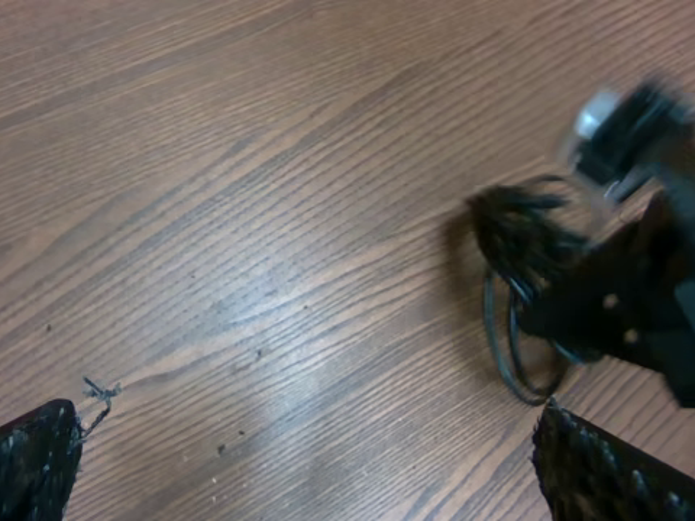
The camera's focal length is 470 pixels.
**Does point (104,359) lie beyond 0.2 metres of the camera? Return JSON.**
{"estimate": true}

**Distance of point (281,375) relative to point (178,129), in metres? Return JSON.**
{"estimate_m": 0.199}

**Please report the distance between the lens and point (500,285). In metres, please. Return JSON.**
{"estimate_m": 0.373}

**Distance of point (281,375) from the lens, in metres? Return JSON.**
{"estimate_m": 0.318}

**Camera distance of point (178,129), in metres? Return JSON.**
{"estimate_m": 0.350}

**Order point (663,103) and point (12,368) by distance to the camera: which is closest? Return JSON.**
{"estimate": "point (663,103)"}

